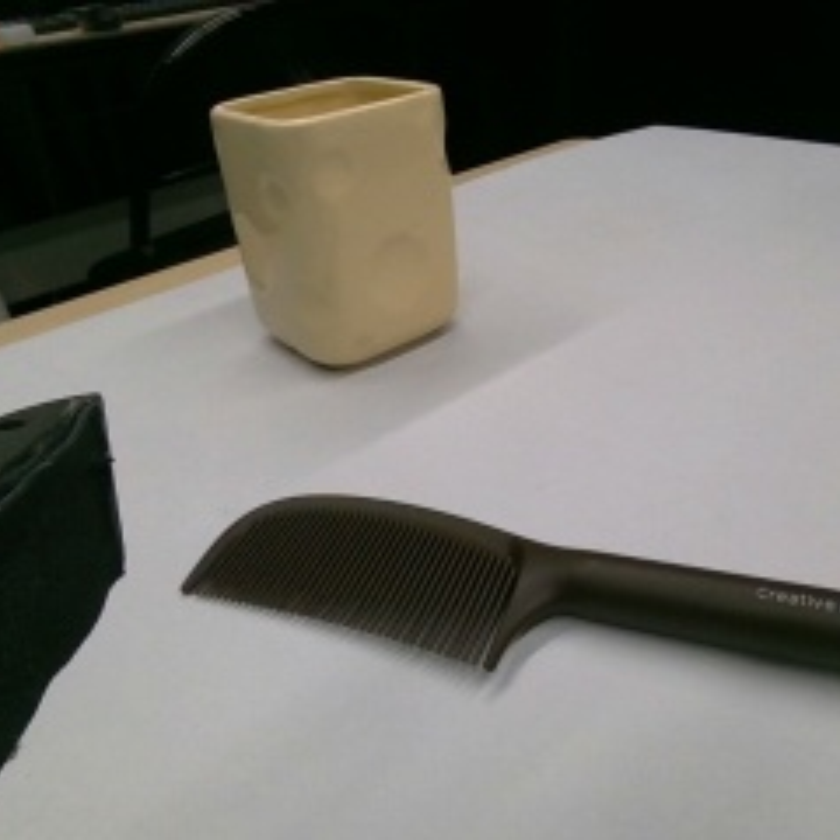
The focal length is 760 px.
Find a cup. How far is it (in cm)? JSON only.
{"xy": [330, 155], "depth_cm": 29.3}
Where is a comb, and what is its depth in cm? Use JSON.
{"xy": [393, 568], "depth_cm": 22.7}
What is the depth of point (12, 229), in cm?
152.0
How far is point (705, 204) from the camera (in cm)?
49.8
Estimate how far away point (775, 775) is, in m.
0.169
